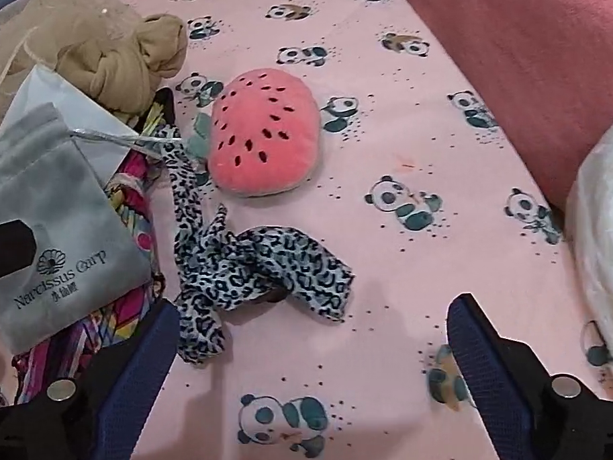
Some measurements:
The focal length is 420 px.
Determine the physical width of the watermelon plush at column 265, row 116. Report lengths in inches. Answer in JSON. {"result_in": 2.1}
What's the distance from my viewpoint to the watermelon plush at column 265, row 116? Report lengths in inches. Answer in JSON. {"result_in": 7.6}
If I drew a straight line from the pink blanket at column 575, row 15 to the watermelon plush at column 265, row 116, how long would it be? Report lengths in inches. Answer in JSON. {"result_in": 12.4}
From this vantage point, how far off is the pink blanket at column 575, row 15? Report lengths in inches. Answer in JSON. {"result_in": 12.0}
